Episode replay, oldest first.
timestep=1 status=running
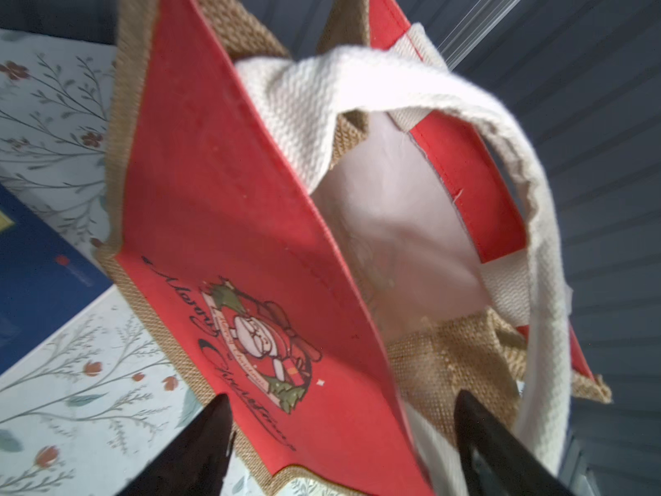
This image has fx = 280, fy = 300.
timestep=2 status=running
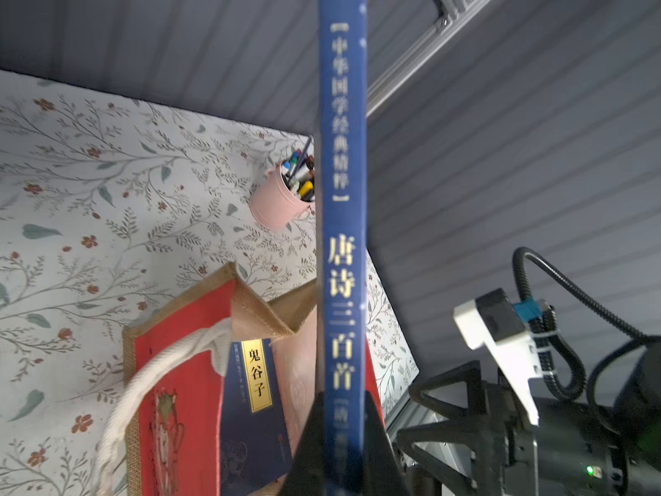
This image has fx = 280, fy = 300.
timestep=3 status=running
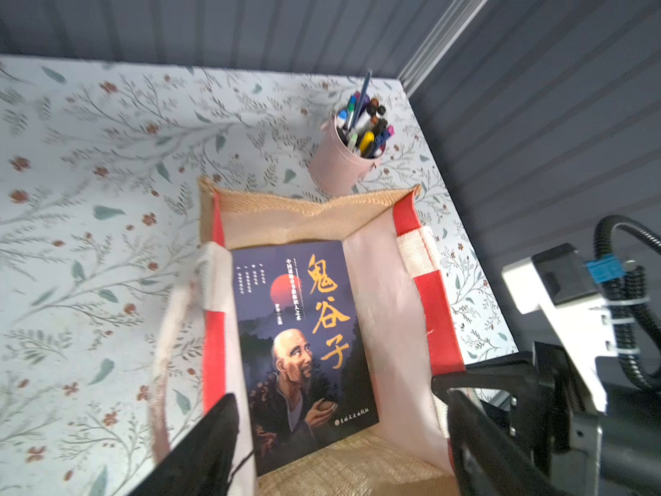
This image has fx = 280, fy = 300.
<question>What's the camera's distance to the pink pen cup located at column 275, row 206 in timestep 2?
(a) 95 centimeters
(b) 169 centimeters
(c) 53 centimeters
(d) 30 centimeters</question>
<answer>c</answer>
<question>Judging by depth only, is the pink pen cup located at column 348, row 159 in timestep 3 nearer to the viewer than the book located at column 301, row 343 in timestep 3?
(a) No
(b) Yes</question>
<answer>a</answer>
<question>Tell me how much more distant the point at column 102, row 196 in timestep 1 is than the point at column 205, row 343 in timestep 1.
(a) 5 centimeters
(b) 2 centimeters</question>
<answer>a</answer>
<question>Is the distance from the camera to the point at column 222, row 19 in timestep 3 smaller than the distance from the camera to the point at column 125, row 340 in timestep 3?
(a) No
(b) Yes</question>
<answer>a</answer>
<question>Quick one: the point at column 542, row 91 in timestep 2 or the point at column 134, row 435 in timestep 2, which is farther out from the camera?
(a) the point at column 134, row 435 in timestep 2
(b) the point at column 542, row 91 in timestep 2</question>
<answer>b</answer>
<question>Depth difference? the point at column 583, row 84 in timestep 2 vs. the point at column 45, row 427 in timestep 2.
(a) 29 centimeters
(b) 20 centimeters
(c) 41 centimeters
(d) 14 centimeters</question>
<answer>b</answer>
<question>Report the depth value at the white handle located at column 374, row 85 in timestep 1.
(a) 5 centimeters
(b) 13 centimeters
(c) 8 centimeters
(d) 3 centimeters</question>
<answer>c</answer>
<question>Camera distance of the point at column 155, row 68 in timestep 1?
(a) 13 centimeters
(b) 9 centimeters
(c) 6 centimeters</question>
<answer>b</answer>
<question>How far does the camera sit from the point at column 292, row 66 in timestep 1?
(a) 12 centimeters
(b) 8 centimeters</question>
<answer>b</answer>
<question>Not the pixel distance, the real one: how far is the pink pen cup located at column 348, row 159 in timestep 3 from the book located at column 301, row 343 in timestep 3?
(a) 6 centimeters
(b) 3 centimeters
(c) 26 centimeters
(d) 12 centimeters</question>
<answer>c</answer>
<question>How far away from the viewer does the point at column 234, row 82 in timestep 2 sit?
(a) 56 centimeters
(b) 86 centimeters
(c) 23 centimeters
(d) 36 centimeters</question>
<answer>a</answer>
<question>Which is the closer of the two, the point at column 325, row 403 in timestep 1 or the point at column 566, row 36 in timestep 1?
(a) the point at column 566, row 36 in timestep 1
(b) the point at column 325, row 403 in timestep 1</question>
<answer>b</answer>
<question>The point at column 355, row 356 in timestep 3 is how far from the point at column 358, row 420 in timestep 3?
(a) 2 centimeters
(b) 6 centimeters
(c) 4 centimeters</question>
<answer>b</answer>
